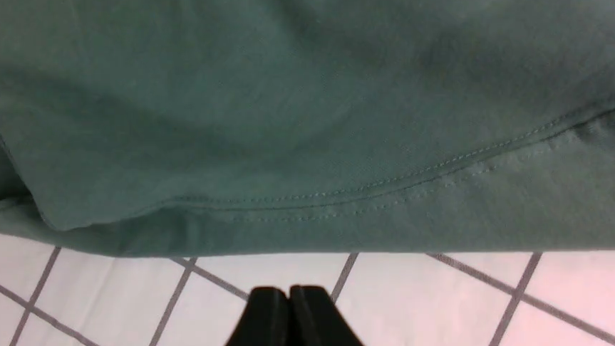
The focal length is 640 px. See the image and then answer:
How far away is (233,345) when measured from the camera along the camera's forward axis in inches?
3.60

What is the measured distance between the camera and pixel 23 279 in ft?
0.756

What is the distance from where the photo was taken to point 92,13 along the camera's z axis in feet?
0.756

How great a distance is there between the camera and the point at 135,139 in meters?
0.210

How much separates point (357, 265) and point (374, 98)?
0.178 feet

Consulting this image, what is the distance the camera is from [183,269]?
0.722 ft

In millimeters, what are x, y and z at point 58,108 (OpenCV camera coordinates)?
(-84, -22, 212)

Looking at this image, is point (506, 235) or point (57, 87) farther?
point (57, 87)

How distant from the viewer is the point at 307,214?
0.675 feet

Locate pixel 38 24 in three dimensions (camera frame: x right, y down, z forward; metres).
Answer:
(-0.100, -0.055, 0.235)

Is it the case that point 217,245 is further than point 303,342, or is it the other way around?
point 217,245

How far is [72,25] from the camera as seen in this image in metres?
0.231

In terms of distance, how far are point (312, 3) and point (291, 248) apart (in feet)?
0.270

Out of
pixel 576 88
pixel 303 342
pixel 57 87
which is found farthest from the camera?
pixel 57 87

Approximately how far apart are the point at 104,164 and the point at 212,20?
0.063m

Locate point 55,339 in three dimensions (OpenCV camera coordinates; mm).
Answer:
(-90, 60, 226)

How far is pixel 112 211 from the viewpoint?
19.7 centimetres

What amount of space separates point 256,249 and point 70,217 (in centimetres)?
5.9

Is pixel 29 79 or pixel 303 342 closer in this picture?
pixel 303 342

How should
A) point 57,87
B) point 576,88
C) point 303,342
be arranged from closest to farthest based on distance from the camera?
point 303,342 → point 576,88 → point 57,87

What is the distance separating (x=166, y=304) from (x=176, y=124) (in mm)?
62

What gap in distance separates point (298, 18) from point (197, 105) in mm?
45

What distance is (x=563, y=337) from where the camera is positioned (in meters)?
0.197
